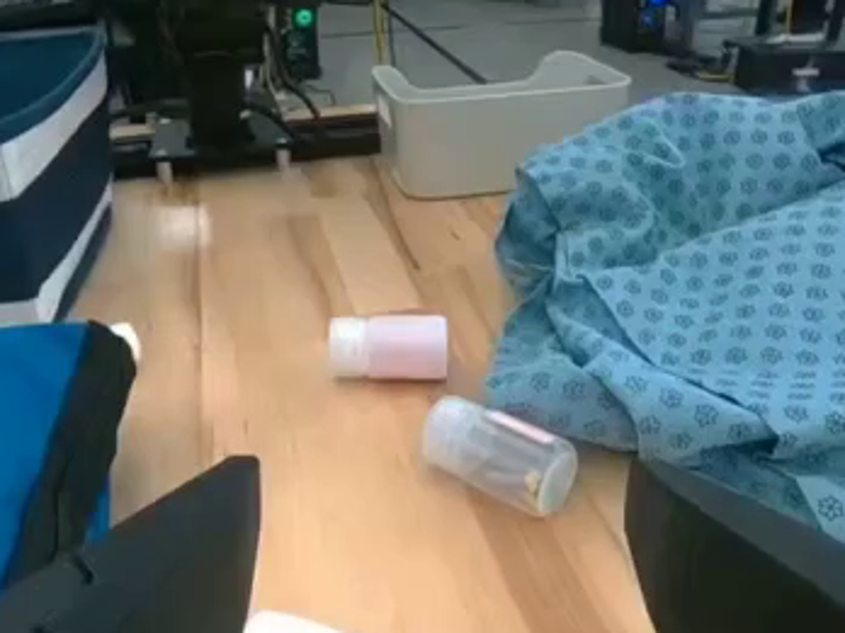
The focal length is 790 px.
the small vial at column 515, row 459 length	6.7 cm
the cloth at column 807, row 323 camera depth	36.6 cm
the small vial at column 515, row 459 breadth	3.2 cm
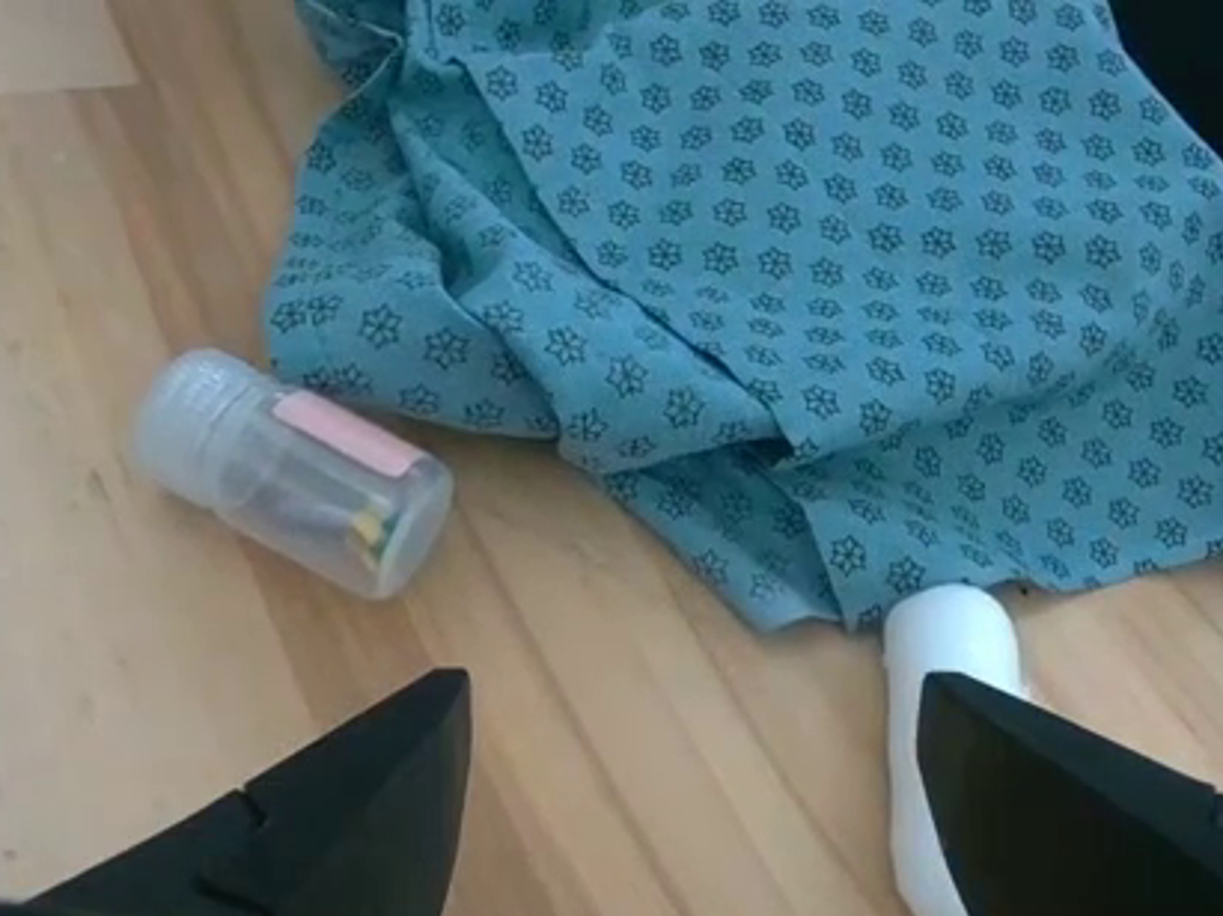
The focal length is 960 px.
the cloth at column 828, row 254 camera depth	26.5 cm
